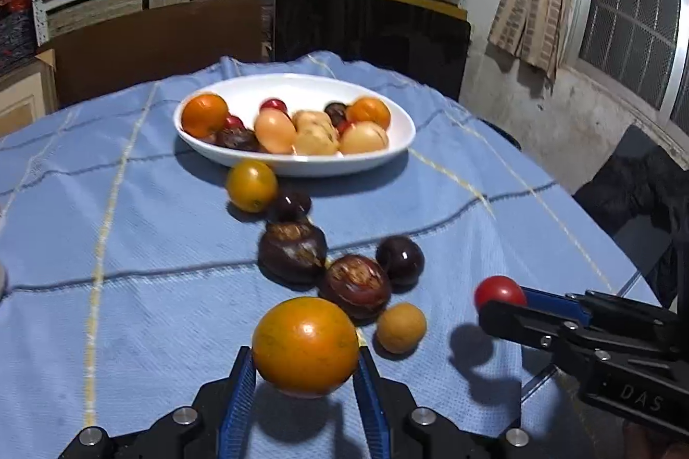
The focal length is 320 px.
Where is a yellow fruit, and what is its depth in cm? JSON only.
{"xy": [251, 182], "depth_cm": 21.7}
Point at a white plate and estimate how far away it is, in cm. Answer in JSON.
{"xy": [303, 92], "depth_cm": 38.7}
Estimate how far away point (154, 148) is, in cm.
30.4
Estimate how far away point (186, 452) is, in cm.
6.5
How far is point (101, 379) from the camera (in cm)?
14.7
